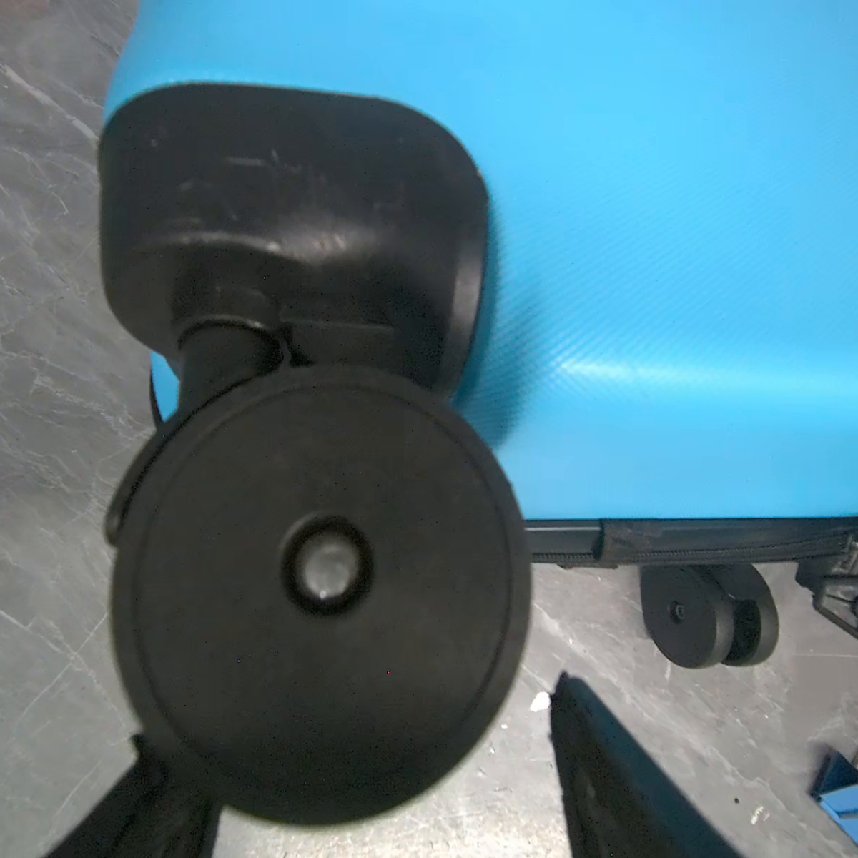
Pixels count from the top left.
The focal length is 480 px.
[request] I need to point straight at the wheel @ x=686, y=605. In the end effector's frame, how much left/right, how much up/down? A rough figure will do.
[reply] Move the gripper 7 inches to the right and 5 inches down.
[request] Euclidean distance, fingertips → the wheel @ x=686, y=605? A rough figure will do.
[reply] Estimated at 10 inches.
